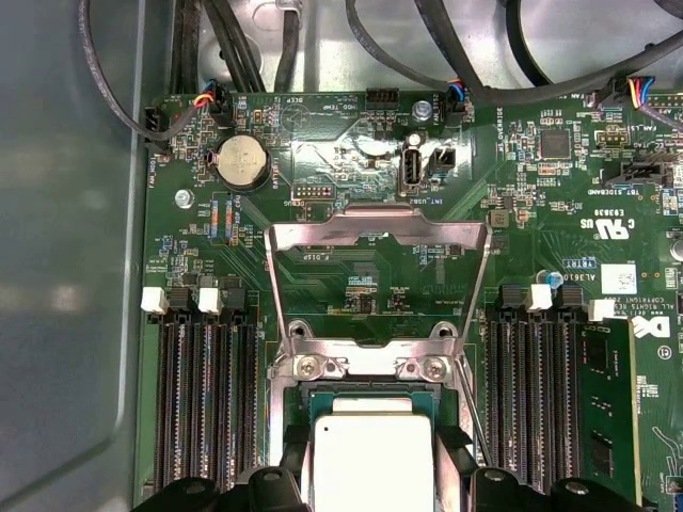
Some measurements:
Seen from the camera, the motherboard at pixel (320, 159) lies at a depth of 0.168 m.
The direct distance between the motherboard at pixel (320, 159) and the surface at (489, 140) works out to 0.067 m.
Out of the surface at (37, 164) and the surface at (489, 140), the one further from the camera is the surface at (489, 140).
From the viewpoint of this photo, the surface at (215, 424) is 0.159 m away.
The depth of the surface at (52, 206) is 0.122 m.
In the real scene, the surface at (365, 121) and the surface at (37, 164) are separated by 0.111 m, point to point.
